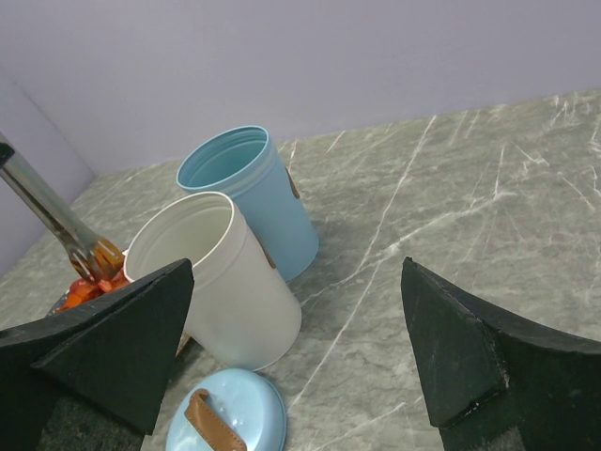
gripper to the food seen at <82, 291>: go left or go right? Answer in JSON. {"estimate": "left"}
Side offset from my fingertips to the white container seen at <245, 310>, in centimetres? A rough figure will do. Answer in JSON. Positive means right. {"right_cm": -5}
How far ahead of your fingertips is the food seen at <82, 291>, counting only the way the gripper faces, in centimetres? A rough figure will do. Answer in JSON. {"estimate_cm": 14}
How far away along the pointing direction is the blue cup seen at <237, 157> from the gripper fingertips, in centimetres? A rough figure will do. Answer in JSON. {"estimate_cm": 26}
How far do I shift left or right to line up with the blue lid seen at <242, 398>, in centimetres? A rough figure will do. Answer in JSON. Use signs: + is right. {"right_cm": -5}
Along the gripper's forward direction, how far do the fingertips have left to the white container, in centimetres? A rough figure will do. Answer in JSON. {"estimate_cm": 7}
How far left or right of the fingertips is the blue cup, in centimetres? A rough figure will do. Answer in JSON. Count right as positive. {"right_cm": -8}
